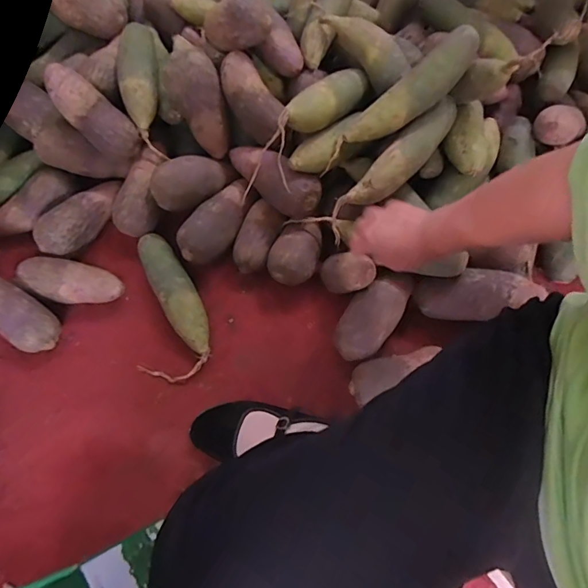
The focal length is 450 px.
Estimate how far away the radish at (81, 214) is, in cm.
70.7
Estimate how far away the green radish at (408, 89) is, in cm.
61.2
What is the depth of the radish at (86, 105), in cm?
68.0
